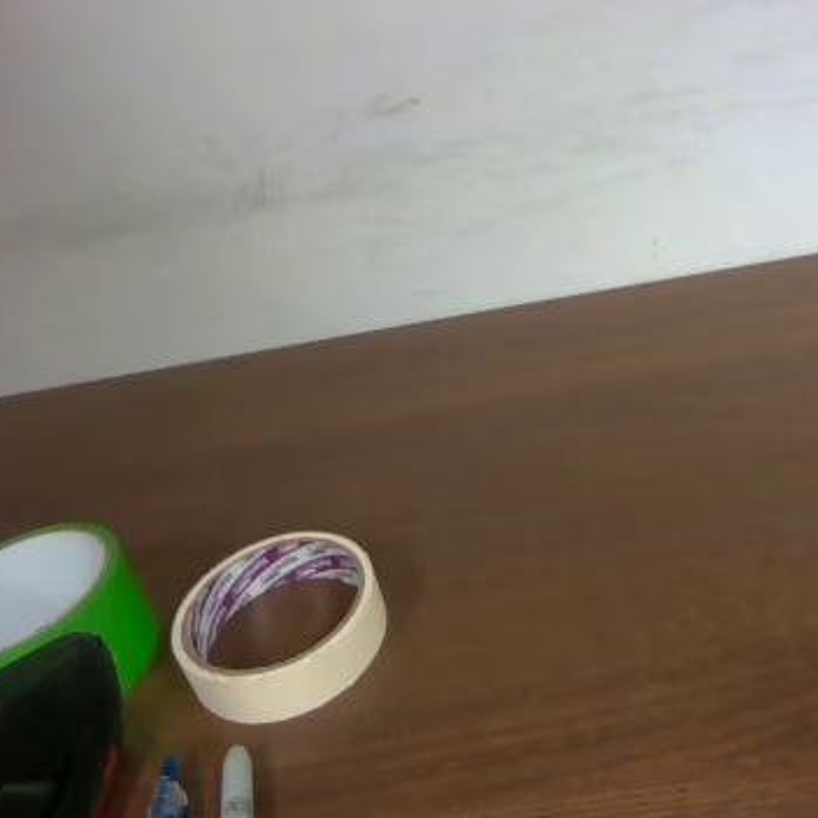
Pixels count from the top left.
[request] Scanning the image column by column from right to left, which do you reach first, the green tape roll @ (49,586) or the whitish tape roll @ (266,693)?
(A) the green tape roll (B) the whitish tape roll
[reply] B
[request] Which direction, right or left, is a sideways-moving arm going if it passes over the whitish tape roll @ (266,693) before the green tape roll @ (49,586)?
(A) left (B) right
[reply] A
